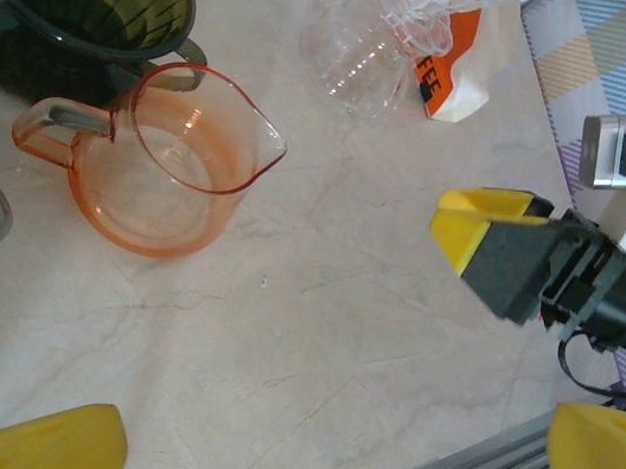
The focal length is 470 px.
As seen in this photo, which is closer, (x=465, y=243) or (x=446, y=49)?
(x=465, y=243)

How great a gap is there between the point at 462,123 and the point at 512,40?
11.36 inches

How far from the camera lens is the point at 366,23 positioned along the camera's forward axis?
1.699 ft

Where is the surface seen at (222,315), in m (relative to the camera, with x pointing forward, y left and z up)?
(0.314, 0.061, -0.055)

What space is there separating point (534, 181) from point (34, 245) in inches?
24.72

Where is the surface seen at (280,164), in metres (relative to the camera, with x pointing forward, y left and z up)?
(0.384, 0.026, 0.057)

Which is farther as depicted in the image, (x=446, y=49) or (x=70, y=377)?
(x=446, y=49)

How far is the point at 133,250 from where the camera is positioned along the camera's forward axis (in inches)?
11.42

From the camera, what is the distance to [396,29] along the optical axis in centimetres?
36.8

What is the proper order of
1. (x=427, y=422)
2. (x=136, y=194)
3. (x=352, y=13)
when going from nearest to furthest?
(x=136, y=194) < (x=427, y=422) < (x=352, y=13)

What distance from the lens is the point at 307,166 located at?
0.401m

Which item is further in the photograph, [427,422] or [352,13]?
[352,13]

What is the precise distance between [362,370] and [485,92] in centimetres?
34.8

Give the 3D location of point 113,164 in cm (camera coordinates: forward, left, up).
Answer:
(29.9, 12.6, 4.4)

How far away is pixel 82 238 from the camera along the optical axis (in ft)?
0.906

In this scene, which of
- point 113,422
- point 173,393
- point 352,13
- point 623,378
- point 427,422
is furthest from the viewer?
point 623,378

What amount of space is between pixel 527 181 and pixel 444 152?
0.620 feet

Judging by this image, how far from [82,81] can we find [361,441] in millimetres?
317

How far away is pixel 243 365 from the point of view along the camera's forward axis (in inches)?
12.30

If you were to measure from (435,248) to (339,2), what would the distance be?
0.278 meters

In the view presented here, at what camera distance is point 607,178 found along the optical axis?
0.252 m

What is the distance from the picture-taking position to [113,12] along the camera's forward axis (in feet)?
0.972

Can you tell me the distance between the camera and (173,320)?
294 millimetres
